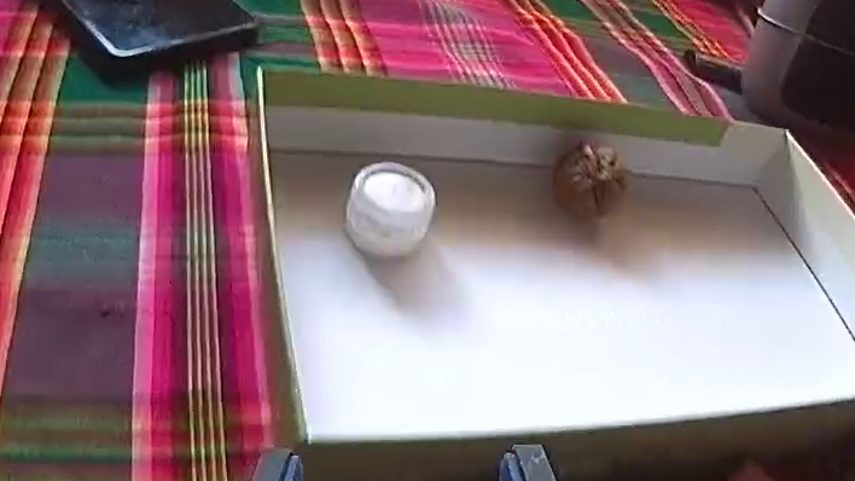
To slide the dark phone away from the walnut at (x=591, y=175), which way do I push it, right or left, from the camera's view? -> left
Using the usual image convention with the origin at the top-left corner, which has a smaller row index: the dark phone or the walnut? -> the dark phone
To switch this shot from landscape to portrait, suppose you rotate it a quarter turn to the left, counterclockwise. Would the dark phone then sit above or below the walnut? -> below
